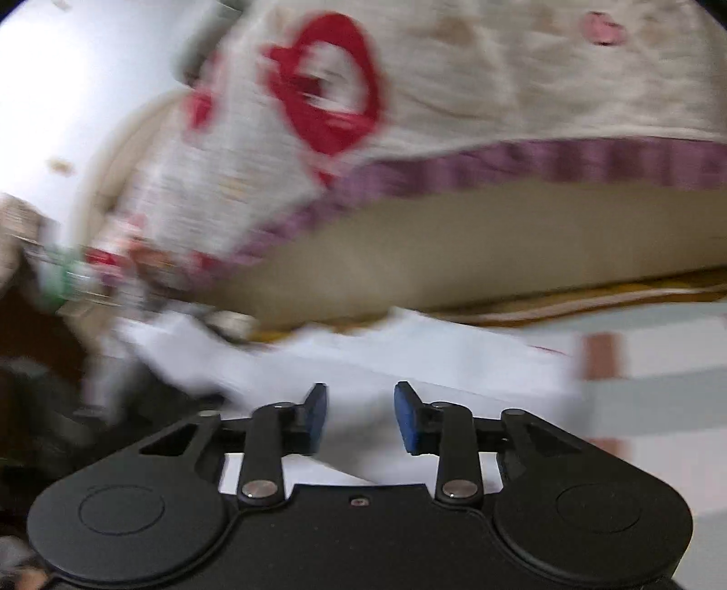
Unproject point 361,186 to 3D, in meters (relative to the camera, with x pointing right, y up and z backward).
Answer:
(0.002, 0.142, -0.356)

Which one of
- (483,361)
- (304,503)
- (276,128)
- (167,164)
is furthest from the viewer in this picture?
(167,164)

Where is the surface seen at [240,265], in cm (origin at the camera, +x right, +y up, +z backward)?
(-24.2, 9.9, -65.2)

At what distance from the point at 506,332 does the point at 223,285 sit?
60.9 cm

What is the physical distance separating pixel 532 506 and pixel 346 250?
0.481 metres

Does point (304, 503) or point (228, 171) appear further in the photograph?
point (228, 171)

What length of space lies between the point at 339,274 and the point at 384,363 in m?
0.192

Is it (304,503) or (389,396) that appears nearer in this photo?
(304,503)

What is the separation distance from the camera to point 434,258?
0.445m

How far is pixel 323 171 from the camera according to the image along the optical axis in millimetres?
431

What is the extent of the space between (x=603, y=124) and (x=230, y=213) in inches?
22.73

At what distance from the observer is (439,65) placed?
26.6 cm

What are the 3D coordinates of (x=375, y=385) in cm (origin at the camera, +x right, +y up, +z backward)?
(1.9, -8.3, -38.3)

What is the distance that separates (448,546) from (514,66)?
35.4 cm

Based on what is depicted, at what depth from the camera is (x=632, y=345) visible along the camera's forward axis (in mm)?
250

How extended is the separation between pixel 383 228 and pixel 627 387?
0.358m

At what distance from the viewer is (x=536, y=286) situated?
39.0 centimetres

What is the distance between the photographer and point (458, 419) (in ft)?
0.298

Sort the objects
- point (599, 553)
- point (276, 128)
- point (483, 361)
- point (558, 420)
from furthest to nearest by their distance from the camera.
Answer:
1. point (276, 128)
2. point (483, 361)
3. point (558, 420)
4. point (599, 553)

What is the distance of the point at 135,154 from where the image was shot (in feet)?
3.894

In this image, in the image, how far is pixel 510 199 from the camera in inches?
13.40

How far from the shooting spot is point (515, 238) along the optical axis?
0.369 m

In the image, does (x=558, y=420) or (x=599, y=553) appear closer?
(x=599, y=553)
